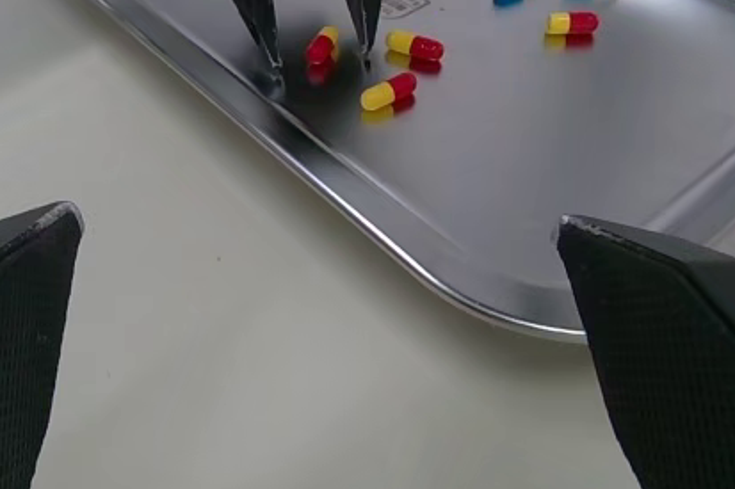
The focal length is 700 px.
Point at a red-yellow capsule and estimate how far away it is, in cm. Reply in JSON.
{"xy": [406, 43], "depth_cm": 24.4}
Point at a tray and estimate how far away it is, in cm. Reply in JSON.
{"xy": [687, 127], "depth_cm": 20.5}
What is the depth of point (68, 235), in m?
0.10
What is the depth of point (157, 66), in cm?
26.0
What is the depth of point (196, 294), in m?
0.19
